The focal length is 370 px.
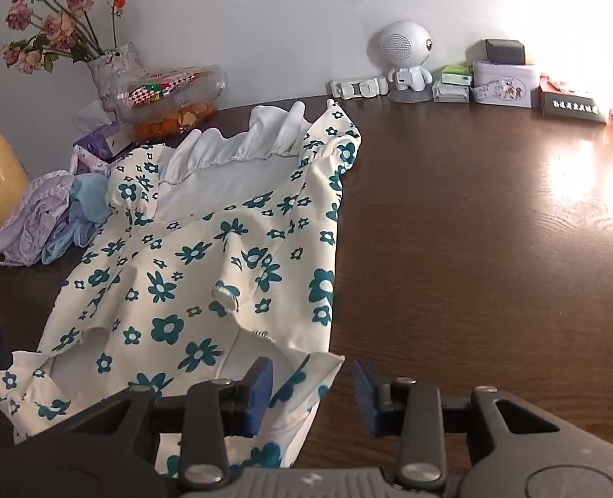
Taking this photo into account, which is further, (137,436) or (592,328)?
(592,328)

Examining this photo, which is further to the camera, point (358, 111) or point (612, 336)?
point (358, 111)

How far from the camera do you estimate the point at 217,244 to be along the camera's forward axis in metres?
0.328

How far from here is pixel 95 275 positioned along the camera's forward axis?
1.150 ft

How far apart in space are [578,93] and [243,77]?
0.614 m

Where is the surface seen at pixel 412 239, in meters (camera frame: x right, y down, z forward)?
(0.088, -0.009, 0.300)

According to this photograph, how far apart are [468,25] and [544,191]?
0.358 meters

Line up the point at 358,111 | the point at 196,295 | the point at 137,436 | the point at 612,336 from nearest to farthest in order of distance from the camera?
the point at 137,436 → the point at 612,336 → the point at 196,295 → the point at 358,111

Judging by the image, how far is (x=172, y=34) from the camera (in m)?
0.668

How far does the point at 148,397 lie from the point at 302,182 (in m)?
0.302

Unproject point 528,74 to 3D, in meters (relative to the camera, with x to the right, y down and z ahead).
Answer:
(0.329, -0.272, 0.441)

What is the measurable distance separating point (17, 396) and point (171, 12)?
74.7cm

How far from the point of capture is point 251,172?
44.7 centimetres

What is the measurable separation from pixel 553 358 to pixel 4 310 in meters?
0.629

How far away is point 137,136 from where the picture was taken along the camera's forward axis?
29.62 inches

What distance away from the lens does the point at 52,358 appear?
26.9cm

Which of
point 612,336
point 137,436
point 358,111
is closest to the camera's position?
point 137,436

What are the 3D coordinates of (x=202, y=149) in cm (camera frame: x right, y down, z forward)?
(-15.6, -15.0, 53.0)

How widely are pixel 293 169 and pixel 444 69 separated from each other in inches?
13.40

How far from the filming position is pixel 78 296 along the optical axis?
1.072 ft

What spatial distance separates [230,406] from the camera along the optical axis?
8.7 centimetres

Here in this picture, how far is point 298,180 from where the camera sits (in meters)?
0.369

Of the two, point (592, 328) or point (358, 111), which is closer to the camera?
point (592, 328)
